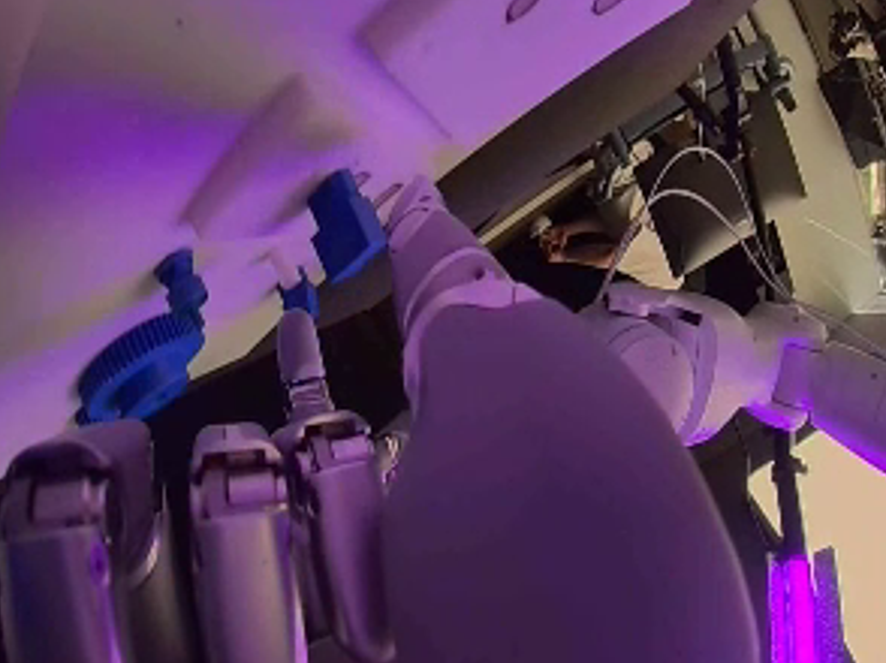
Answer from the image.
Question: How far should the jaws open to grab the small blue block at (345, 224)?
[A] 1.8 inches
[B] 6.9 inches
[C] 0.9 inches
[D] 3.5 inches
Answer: [C] 0.9 inches

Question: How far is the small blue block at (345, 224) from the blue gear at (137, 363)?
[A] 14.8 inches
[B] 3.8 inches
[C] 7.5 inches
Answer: [B] 3.8 inches

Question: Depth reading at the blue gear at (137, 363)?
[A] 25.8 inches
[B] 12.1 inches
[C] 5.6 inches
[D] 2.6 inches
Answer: [C] 5.6 inches

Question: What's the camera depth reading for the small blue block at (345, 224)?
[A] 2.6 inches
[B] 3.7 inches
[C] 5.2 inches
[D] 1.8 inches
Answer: [C] 5.2 inches

